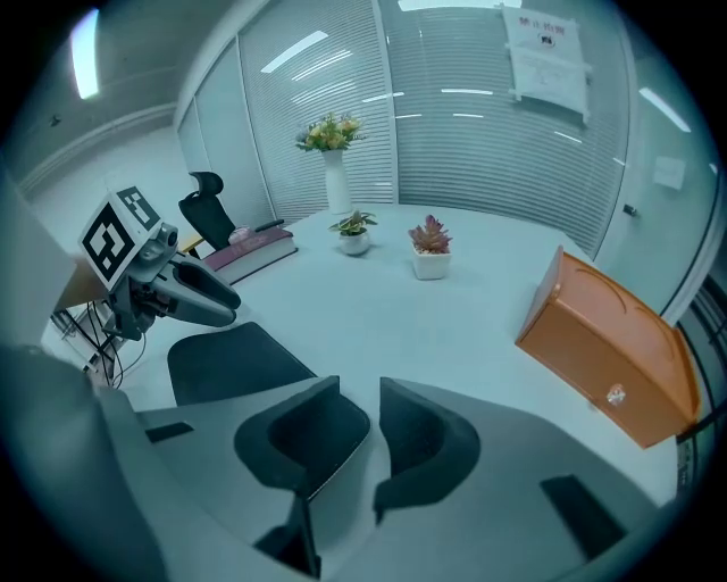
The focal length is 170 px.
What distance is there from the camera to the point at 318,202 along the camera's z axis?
107.7 cm

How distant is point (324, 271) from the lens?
30.8 cm

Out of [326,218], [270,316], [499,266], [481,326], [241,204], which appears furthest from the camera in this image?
[241,204]

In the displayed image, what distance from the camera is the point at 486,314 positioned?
0.189 m

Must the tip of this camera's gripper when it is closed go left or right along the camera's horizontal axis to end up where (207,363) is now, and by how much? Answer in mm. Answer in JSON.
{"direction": "left", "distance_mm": 191}

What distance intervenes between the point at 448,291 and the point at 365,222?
0.623 feet

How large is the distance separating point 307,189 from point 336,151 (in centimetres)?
65.3

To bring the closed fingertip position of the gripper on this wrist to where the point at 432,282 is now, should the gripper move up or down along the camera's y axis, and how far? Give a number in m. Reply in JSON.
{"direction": "up", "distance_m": 0.069}

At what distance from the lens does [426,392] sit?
81 millimetres

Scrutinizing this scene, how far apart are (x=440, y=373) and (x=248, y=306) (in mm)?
287

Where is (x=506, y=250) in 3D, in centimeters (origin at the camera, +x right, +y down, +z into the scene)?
(32.2, -9.4, 30.6)

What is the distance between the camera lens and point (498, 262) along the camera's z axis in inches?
10.82

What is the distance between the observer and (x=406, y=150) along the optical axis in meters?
0.665

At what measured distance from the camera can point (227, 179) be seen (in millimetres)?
1353

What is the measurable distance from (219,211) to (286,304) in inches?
48.63

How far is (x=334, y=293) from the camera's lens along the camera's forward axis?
25.3 cm

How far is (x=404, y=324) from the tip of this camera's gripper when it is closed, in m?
0.108

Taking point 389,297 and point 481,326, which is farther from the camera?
point 389,297

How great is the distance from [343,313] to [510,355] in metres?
0.202

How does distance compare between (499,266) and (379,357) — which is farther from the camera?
(499,266)

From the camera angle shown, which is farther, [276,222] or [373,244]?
[276,222]

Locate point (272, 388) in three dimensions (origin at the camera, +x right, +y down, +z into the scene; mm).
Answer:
(-87, 94, 145)

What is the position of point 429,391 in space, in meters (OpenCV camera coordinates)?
(0.038, 0.054, 0.082)

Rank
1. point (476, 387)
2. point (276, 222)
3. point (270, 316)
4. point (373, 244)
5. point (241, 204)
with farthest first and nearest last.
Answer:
1. point (241, 204)
2. point (276, 222)
3. point (373, 244)
4. point (270, 316)
5. point (476, 387)

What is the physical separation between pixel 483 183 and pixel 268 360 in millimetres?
964

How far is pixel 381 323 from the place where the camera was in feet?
0.659

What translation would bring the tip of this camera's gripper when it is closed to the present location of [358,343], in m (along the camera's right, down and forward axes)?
(0.005, 0.003, 0.076)
